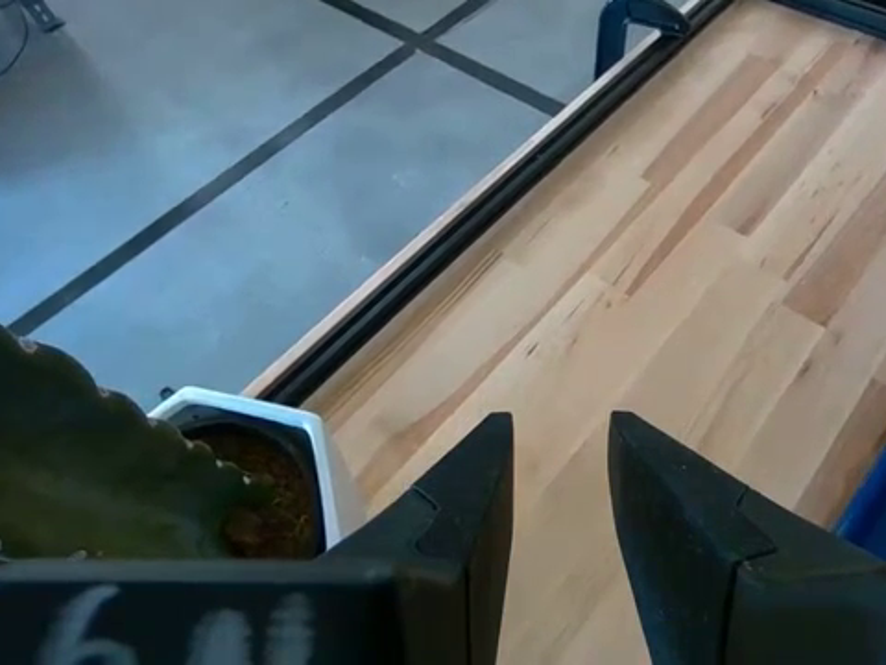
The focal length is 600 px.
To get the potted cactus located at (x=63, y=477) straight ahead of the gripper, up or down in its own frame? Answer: down
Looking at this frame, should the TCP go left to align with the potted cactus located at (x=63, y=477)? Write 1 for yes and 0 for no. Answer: 1
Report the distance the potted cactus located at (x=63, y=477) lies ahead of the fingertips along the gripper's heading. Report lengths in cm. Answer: 5.3
